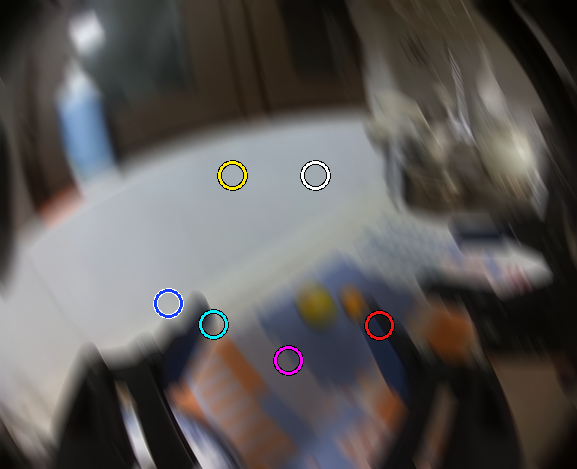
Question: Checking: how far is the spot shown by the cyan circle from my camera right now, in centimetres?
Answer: 30.6 centimeters.

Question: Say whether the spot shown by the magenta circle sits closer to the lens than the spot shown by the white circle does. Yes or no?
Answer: Yes.

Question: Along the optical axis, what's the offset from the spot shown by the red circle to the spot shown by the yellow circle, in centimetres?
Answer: 18.7 centimeters.

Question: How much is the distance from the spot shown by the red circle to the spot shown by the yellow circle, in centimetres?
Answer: 25.1 centimeters.

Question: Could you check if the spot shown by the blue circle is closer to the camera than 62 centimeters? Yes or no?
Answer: Yes.

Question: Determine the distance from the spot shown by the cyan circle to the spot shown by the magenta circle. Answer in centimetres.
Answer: 12.8 centimeters.

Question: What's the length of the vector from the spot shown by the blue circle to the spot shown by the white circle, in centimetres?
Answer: 31.0 centimeters.

